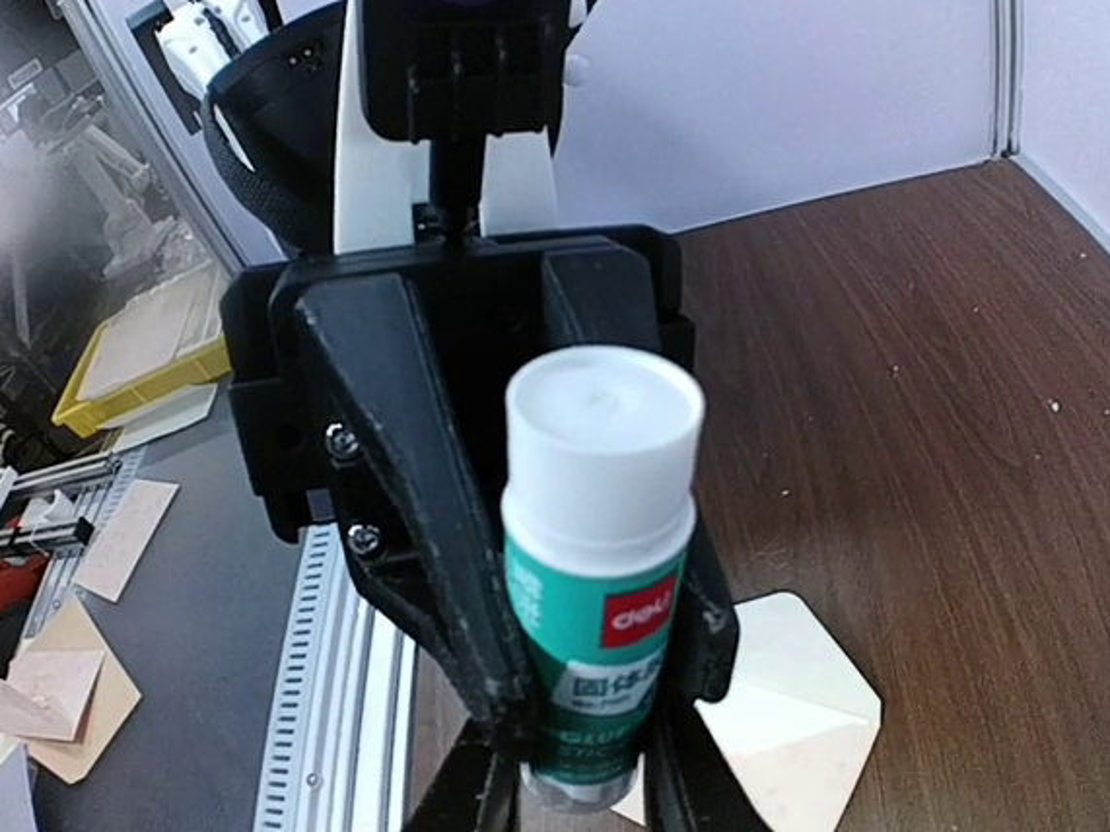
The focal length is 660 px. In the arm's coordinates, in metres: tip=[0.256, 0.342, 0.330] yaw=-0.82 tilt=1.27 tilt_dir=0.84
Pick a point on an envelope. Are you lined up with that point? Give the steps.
Envelope: at (796, 726)
Spot straight below the gripper: (580, 714)
Error right in the picture ≈ 0.048 m
Error up in the picture ≈ 0.077 m
Picture right, in the arm's axes = (cos(yaw), sin(yaw)) = (cos(-0.82), sin(-0.82)) = (0.682, -0.731)
Picture up, in the arm's axes = (-sin(yaw), cos(yaw)) = (0.731, 0.682)
Move = error right × picture right + error up × picture up = 0.048 × (0.682, -0.731) + 0.077 × (0.731, 0.682) = (0.089, 0.017) m
New position = tip + move = (0.256, 0.342) + (0.089, 0.017) = (0.345, 0.359) m
Distance to move = √(0.089² + 0.017²) = 0.091 m
Lined up (within 0.02 m)? 0.091 ≥ 0.02, so no
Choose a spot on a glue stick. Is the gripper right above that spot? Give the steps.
Glue stick: at (605, 418)
Spot straight below the gripper: (580, 714)
Error right in the picture ≈ 0.017 m
Error up in the picture ≈ 0.010 m
Picture right, in the arm's axes = (cos(yaw), sin(yaw)) = (cos(-0.82), sin(-0.82)) = (0.682, -0.731)
Picture up, in the arm's axes = (-sin(yaw), cos(yaw)) = (0.731, 0.682)
Move = error right × picture right + error up × picture up = 0.017 × (0.682, -0.731) + 0.010 × (0.731, 0.682) = (0.019, -0.006) m
New position = tip + move = (0.256, 0.342) + (0.019, -0.006) = (0.275, 0.336) m
Distance to move = √(0.019² + (-0.006)²) = 0.01992 m
Lined up (within 0.02 m)? 0.01992 < 0.02, so yes
